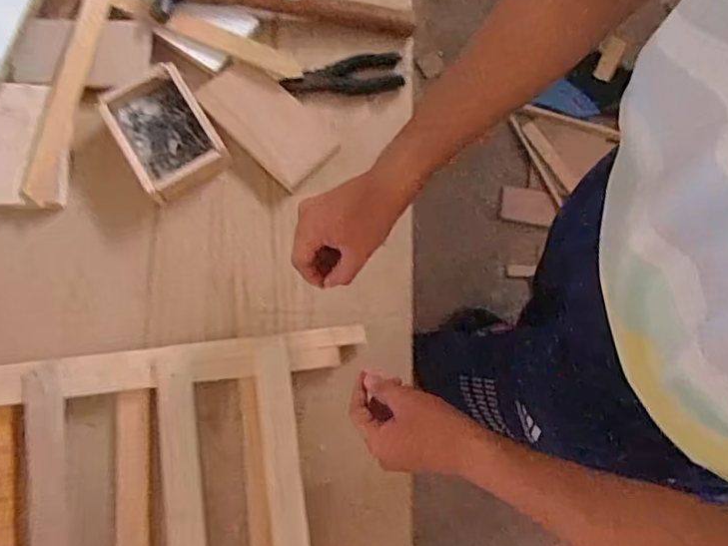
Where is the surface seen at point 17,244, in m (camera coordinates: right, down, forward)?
(-0.389, -0.033, 0.651)

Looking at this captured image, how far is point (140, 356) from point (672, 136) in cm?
52.2

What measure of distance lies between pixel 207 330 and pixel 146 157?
0.204 metres

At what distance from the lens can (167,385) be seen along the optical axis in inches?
23.66

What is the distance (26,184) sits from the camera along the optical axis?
64.1 centimetres

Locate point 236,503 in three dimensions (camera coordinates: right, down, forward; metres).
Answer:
(-0.131, 0.235, 0.591)

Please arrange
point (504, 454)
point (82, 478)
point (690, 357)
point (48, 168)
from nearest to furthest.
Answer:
1. point (690, 357)
2. point (504, 454)
3. point (82, 478)
4. point (48, 168)

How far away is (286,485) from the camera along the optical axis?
23.48 inches

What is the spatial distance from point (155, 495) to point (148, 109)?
0.420 metres

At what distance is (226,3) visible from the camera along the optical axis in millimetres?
678

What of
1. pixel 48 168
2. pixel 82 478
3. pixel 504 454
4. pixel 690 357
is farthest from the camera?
pixel 48 168

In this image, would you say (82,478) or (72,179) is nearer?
(82,478)

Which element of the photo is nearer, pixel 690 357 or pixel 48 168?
pixel 690 357

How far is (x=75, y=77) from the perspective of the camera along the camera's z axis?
682mm

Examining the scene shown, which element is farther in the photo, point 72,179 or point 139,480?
point 72,179

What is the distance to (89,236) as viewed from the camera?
0.654 metres

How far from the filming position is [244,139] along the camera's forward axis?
2.150ft

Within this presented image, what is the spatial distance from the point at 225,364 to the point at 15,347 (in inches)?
8.99

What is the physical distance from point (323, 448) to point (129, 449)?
199mm

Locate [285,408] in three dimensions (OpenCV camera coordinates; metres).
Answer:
(-0.083, 0.143, 0.608)

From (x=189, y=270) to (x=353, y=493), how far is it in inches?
11.85

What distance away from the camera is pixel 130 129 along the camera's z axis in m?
0.655

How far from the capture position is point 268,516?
1.933ft
